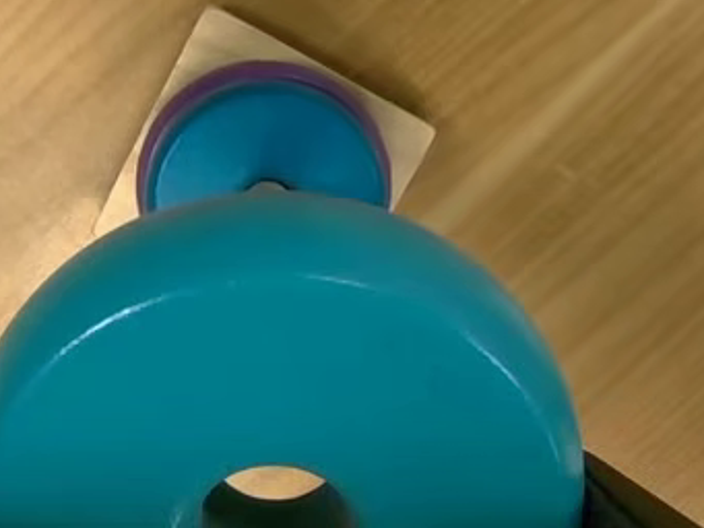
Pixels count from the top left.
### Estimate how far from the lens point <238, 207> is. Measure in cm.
Around 7.3cm

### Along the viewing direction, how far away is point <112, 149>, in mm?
Around 267mm

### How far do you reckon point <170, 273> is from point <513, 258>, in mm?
Around 246mm

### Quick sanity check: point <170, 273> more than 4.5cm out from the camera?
Yes

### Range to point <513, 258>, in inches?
Around 11.8in

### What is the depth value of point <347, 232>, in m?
Around 0.071m

